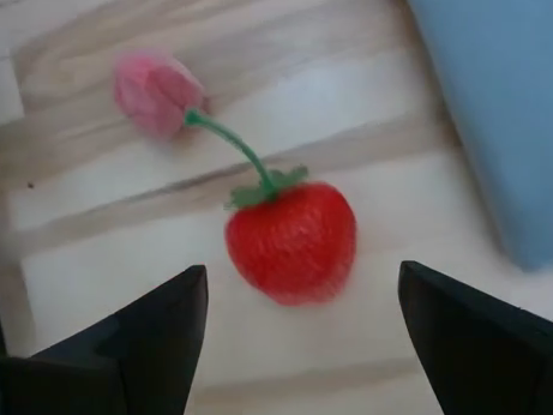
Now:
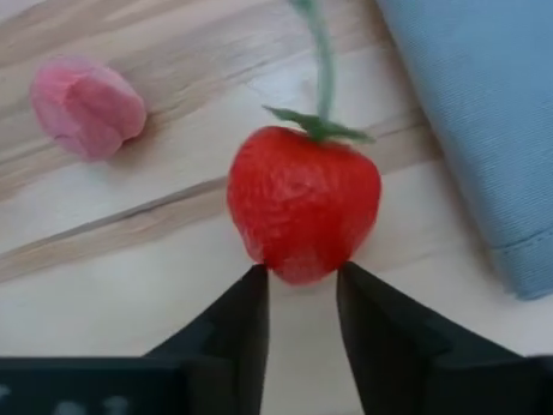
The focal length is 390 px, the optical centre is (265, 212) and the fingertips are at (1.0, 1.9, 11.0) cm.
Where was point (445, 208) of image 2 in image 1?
[462, 192]
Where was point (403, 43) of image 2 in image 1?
[432, 47]
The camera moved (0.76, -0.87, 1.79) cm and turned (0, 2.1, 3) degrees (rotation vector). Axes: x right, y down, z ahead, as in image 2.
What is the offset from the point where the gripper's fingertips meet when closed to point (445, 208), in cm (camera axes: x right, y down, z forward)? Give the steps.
Same point in image 1: (462, 192)
Lens distortion: small
Without the rotation = (462, 192) rotated by (0, -2.1, -3) degrees = (443, 183)
Parallax in y = 183 - 208 = -25 px
Pixels from centre = 183 - 212 = -29 px
Depth = (focal length * move down - pixels from centre * move ahead) / parallax = (390 * (-0.87) - (-29) * 1.79) / (-25) = (-339.3 - (-51.91)) / (-25) = -287.39 / (-25) = 11.5 cm
Right of the camera = (x - centre x) * depth / focal length = (445 - 265) * 11.5 / 390 = 5.3 cm
Down from the camera = (y - centre y) * depth / focal length = (208 - 212) * 11.5 / 390 = -0.1 cm
Offset = (right, down, depth) - fingertips = (5.3, -0.1, 11.5) - (1.0, 1.9, 11.0) = (4.3, -2.0, 0.5) cm
Between the fingers? maybe
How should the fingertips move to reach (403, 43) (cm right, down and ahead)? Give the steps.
Same point in image 1: (432, 47)
Lens distortion: small
Without the rotation = (432, 47) rotated by (0, -2.1, -3) degrees = (407, 41)
Parallax in x = 407 - 403 = 4 px, too small to triangulate
Depth ~ 10.7 cm
Right of the camera = (x - centre x) * depth / focal length = (403 - 265) * 10.7 / 390 = 3.8 cm
Down from the camera = (y - centre y) * depth / focal length = (43 - 212) * 10.7 / 390 = -4.6 cm
Offset = (right, down, depth) - fingertips = (3.8, -4.6, 10.7) - (1.0, 1.9, 11.0) = (2.8, -6.5, -0.3) cm
Between the fingers? no
